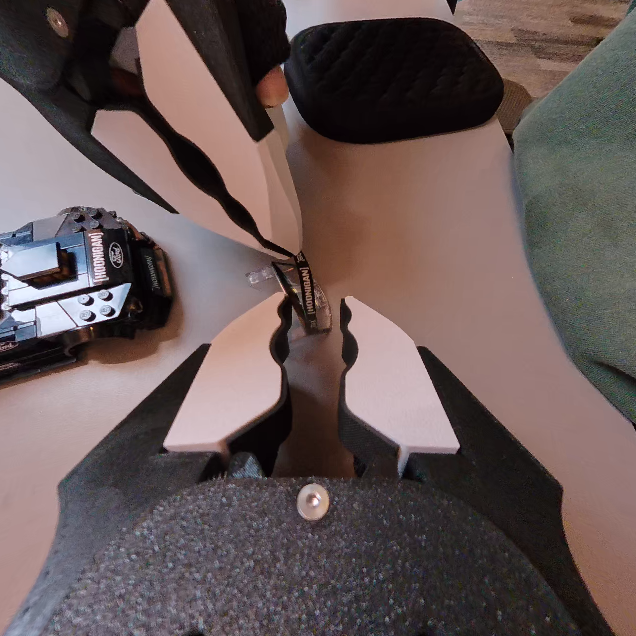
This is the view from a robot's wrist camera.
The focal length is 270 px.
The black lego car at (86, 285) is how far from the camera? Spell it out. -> Twelve centimetres
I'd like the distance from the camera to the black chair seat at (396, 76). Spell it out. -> Twenty-one centimetres
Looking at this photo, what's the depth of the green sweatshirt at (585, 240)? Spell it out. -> Sixteen centimetres
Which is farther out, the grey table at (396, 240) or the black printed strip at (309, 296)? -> The grey table
